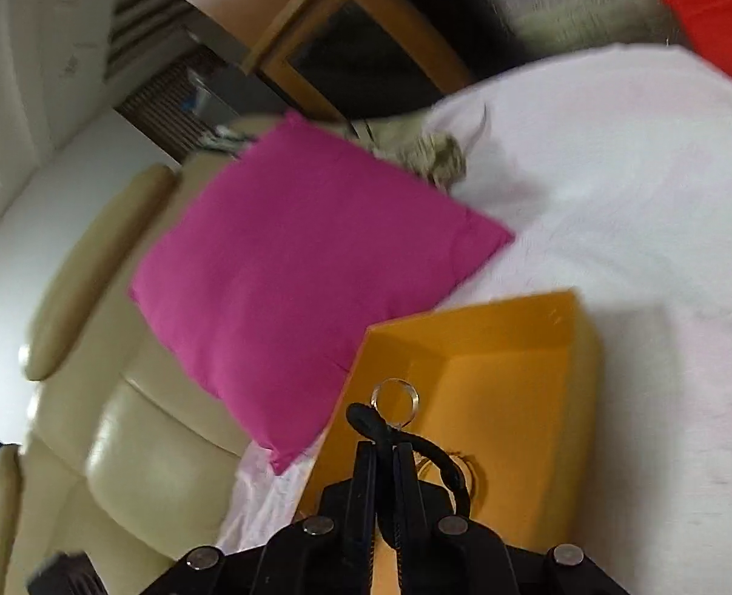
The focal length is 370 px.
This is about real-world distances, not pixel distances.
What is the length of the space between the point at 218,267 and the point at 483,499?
0.349 meters

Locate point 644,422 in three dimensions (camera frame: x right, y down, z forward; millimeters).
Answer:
(171, 69, 171)

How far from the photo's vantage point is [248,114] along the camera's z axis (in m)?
3.597

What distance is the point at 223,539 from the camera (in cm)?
41.1

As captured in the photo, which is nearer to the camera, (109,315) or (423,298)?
(423,298)

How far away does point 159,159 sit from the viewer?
3.566 metres

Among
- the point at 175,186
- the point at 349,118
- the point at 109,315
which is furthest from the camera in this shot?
the point at 349,118

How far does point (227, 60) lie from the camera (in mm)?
4050

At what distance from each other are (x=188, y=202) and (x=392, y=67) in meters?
0.514

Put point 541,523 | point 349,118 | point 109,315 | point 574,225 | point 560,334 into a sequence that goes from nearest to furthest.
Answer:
1. point 541,523
2. point 560,334
3. point 574,225
4. point 109,315
5. point 349,118

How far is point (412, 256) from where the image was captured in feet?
1.245

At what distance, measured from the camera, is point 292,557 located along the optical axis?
0.057 meters

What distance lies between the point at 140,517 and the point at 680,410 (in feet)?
2.209

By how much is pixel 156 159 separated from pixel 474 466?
4449 mm

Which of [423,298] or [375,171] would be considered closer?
[423,298]

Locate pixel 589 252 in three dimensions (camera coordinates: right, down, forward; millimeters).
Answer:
(196, -46, 289)

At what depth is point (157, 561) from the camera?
1.640ft

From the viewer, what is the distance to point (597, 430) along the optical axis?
0.192 metres

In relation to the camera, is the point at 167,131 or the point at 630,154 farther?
the point at 167,131

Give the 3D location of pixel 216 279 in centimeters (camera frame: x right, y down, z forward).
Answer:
(-16.6, -2.3, 39.4)

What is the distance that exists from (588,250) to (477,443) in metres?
0.198

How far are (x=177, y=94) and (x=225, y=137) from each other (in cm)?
410.8

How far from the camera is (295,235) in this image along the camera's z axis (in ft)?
1.284
